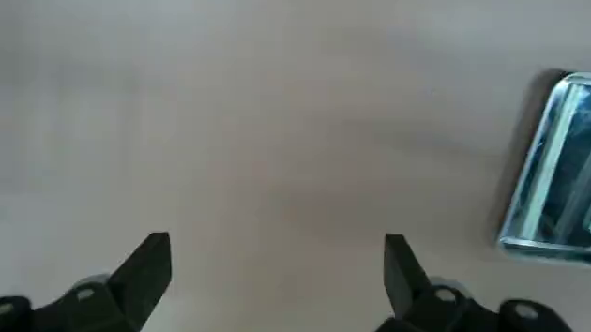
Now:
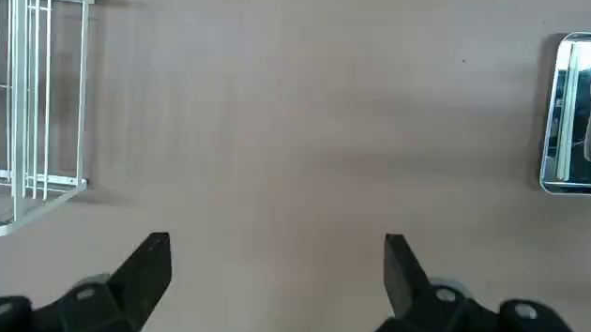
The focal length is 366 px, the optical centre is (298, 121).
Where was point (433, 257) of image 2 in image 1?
[367, 302]
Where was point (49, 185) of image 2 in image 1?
out of view
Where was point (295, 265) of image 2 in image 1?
[209, 297]
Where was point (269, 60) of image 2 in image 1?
[190, 61]
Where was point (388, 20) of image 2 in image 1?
[348, 27]
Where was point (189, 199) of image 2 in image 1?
[85, 216]
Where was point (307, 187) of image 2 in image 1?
[228, 216]
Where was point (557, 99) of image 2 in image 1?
[539, 148]
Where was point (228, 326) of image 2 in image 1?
out of view
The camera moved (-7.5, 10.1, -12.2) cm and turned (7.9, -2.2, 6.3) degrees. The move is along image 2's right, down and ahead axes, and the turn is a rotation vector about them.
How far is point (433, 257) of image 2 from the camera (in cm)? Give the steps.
Same point in image 1: (367, 302)
Lens distortion: small
With the camera's turn undone = (367, 302) rotated by (-7.9, 2.2, -6.3) degrees = (412, 361)
Shift in y = 361 - 257 = 104 px
Pixels from centre = 361 - 121 = 240 px
Depth = (focal length · move down - pixels from centre · move ahead) / shift = (366 · 10.1 - 240 · (-12.2)) / 104 = (3696.6 - (-2928)) / 104 = 6624.6 / 104 = 63.7 cm
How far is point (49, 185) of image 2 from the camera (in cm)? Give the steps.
Same point in image 1: out of view, so can't triangulate
Estimated depth ≈ 60.2 cm
